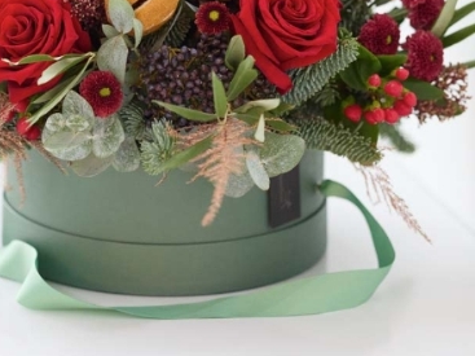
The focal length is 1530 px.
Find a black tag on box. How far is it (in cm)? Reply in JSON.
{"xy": [284, 198], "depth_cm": 97.2}
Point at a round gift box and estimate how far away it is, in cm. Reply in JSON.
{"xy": [161, 231], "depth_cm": 95.1}
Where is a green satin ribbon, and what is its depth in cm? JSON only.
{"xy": [214, 308], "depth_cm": 93.4}
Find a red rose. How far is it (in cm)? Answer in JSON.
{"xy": [287, 18], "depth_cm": 87.4}
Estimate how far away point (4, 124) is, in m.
0.917
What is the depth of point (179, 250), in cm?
95.6
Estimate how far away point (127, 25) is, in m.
0.892
